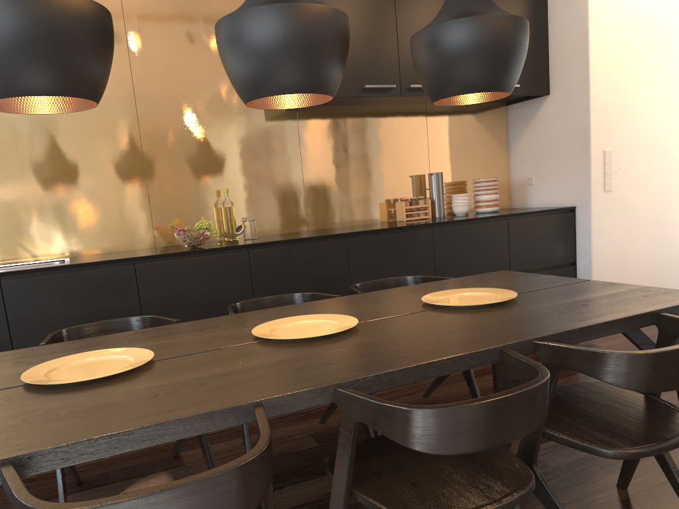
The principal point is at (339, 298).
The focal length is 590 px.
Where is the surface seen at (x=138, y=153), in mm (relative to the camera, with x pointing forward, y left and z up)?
(3709, 1273, 918)

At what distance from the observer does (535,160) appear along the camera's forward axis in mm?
4668

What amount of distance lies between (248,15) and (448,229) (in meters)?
2.53

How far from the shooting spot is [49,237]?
3.56 metres

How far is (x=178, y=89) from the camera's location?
376cm

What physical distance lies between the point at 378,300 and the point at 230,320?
1.97ft

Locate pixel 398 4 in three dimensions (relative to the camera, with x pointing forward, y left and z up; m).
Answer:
(3.82, -0.38, 1.92)

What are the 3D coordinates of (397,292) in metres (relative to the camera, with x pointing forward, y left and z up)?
(2.54, -0.25, 0.03)

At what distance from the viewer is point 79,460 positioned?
116 cm

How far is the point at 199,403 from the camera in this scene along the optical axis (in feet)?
4.29

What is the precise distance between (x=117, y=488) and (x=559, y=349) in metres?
1.86

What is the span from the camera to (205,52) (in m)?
3.81

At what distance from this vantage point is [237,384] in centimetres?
143

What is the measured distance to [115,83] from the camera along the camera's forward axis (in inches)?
142

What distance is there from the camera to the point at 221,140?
392 centimetres

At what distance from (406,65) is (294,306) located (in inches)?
88.8

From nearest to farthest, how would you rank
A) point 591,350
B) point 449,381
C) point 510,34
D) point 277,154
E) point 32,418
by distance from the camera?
point 32,418
point 591,350
point 510,34
point 449,381
point 277,154

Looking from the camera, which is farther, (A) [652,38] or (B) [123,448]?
(A) [652,38]

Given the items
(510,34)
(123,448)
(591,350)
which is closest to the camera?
(123,448)

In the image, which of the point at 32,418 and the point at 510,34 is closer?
the point at 32,418

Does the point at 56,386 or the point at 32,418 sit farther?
the point at 56,386

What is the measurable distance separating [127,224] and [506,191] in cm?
305

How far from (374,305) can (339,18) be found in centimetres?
103
